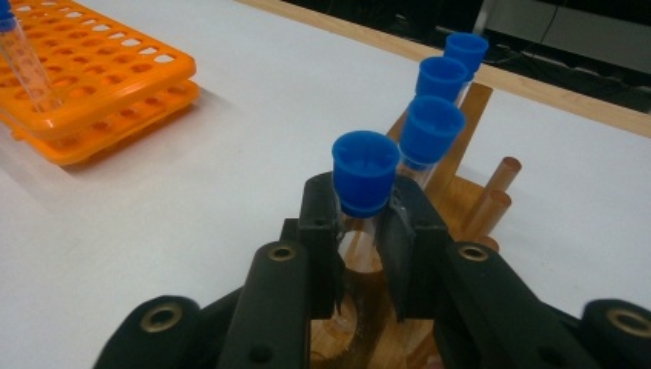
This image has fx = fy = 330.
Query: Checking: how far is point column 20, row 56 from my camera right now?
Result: about 19.1 centimeters
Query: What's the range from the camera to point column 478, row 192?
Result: about 22.7 centimeters
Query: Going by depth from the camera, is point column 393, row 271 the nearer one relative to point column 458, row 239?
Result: yes
